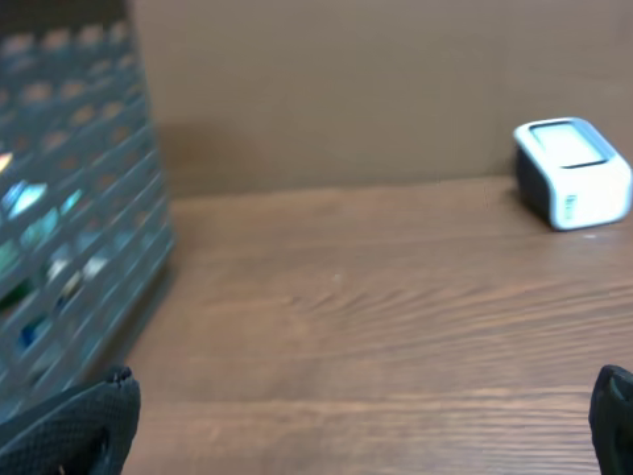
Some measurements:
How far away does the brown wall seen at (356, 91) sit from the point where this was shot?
Estimated at 55.9 centimetres.

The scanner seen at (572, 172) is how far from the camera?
I'd estimate 42.0 centimetres.

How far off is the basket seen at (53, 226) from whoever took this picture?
Its depth is about 27.3 centimetres.

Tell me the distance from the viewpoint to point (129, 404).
Maybe 9.5 centimetres.

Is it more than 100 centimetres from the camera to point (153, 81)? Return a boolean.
false

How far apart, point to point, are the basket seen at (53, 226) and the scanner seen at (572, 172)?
The distance is about 45.3 centimetres.

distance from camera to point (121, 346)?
I'd say 36.6 centimetres.

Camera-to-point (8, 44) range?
24.6 centimetres.

